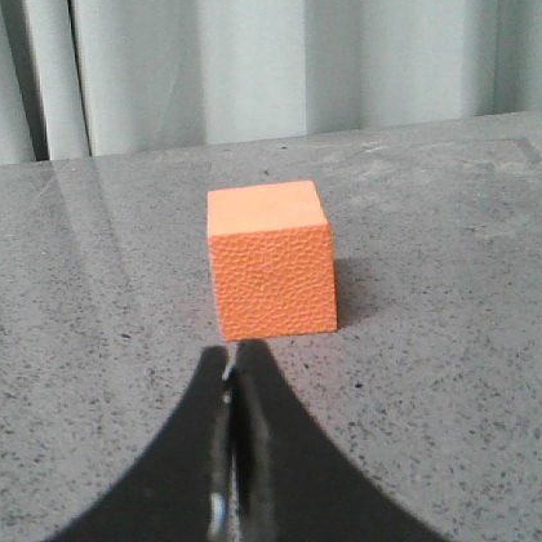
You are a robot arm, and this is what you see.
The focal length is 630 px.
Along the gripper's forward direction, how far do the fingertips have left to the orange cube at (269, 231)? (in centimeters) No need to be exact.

Close to 18 cm.

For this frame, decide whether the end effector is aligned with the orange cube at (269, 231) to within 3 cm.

no

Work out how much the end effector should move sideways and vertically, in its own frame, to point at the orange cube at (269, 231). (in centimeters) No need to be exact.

Shift 1 cm to the right and 4 cm down.

